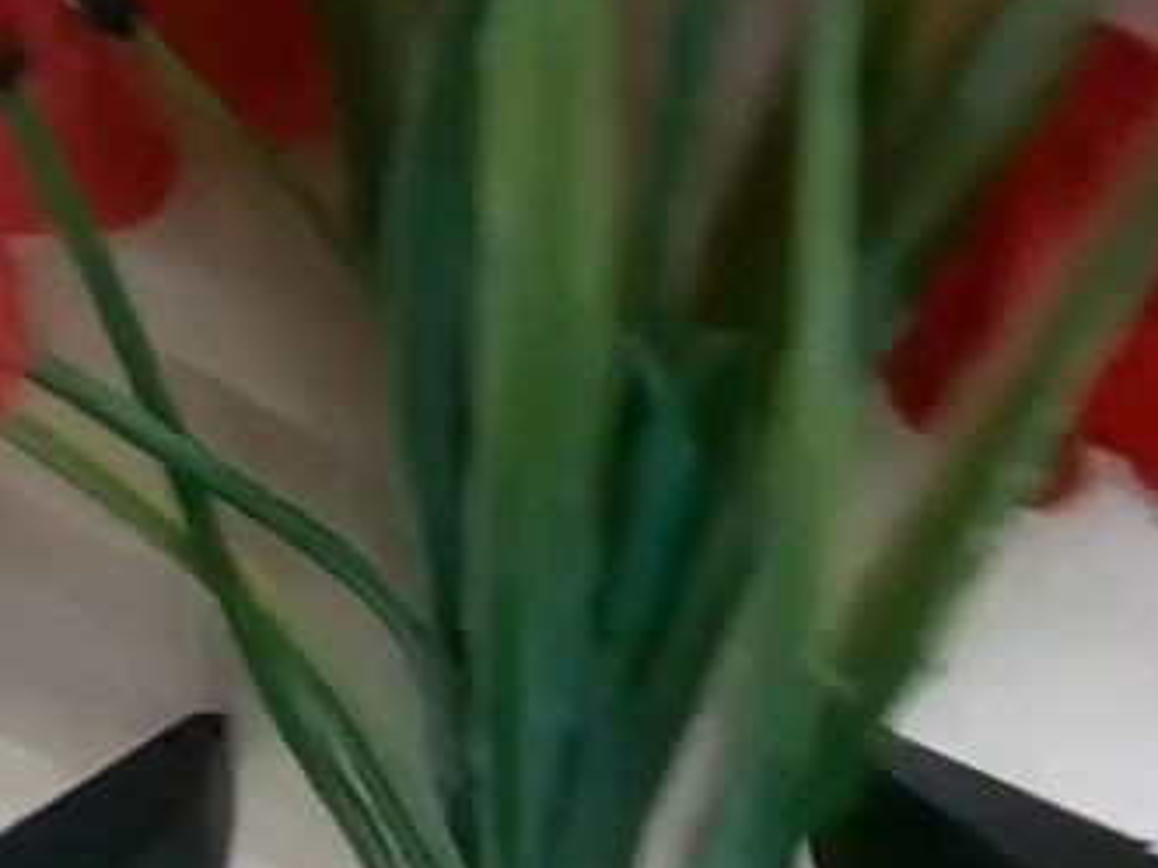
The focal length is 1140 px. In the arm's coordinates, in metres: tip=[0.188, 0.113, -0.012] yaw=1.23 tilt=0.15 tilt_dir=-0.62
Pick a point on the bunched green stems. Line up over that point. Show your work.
Bunched green stems: pixel (516, 659)
Where the gripper would land: (545, 769)
Gap right in the picture: about -0.004 m
Gap up in the picture: about 0.025 m
Picture right, in the arm's axes = (cos(yaw), sin(yaw)) = (cos(1.23), sin(1.23)) = (0.334, 0.942)
Picture up, in the arm's axes = (-sin(yaw), cos(yaw)) = (-0.942, 0.334)
Move = gap right * picture right + gap up * picture up = -0.004 * (0.334, 0.942) + 0.025 * (-0.942, 0.334) = (-0.025, 0.005) m
Target = tip + move = (0.188, 0.113) + (-0.025, 0.005) = (0.163, 0.118) m
Distance to move = sqrt((-0.025)^2 + 0.005^2) = 0.025 m
Lined up to begin with (within 0.02 m)? 0.025 >= 0.02, so no
